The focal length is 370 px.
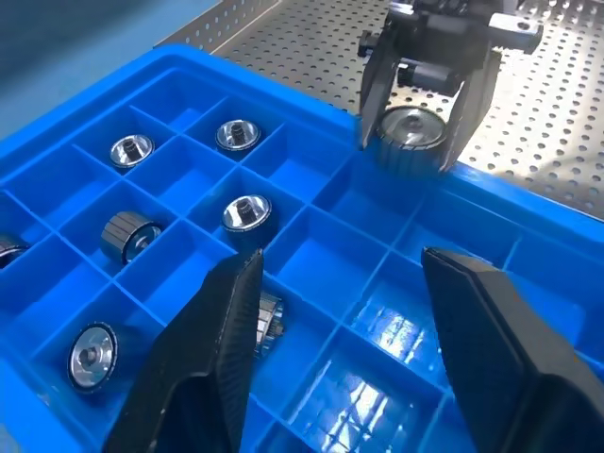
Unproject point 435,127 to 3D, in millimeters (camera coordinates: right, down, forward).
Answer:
(68, -53, 189)

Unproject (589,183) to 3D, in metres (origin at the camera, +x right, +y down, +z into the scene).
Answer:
(0.224, -0.038, 0.285)

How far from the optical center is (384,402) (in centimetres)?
18.4

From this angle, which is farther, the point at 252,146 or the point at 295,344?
the point at 252,146

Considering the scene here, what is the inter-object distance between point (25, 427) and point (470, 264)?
0.179 m

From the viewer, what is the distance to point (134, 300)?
0.198 metres

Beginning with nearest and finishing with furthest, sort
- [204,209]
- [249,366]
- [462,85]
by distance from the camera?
[249,366]
[462,85]
[204,209]

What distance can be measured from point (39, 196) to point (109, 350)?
0.432ft

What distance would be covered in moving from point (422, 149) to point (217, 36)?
1.061ft

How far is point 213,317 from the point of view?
0.069 m

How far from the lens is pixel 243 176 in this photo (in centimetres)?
24.6

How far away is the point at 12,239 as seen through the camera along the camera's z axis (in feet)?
0.766

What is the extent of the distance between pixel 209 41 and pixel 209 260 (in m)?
0.285

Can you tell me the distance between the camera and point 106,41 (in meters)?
0.423

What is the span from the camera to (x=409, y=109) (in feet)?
0.649

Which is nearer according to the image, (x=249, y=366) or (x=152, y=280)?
(x=249, y=366)

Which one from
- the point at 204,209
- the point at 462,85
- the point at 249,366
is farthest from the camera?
the point at 204,209

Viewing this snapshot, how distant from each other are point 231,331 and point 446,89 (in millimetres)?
196

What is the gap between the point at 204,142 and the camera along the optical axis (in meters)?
0.281

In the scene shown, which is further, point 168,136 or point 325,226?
point 168,136

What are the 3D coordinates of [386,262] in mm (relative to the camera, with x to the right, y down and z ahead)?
(47, 17, 206)

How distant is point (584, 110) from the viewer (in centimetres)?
33.1

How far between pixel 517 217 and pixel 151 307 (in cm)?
21.3
